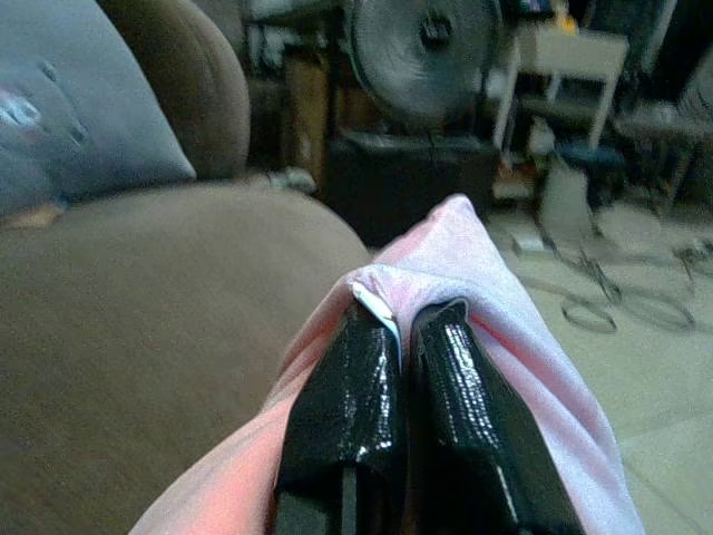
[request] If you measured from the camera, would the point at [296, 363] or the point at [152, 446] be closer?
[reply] the point at [296, 363]
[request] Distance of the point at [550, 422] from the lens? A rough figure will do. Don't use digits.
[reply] ten centimetres
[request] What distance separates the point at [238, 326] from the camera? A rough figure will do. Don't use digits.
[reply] twenty-seven centimetres
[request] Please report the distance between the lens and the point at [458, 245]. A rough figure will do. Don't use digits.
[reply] sixteen centimetres
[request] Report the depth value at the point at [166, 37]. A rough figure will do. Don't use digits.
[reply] fifty-eight centimetres
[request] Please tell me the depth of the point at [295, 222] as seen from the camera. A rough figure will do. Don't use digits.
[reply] forty-six centimetres
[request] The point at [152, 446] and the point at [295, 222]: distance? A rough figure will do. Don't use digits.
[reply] twenty-nine centimetres
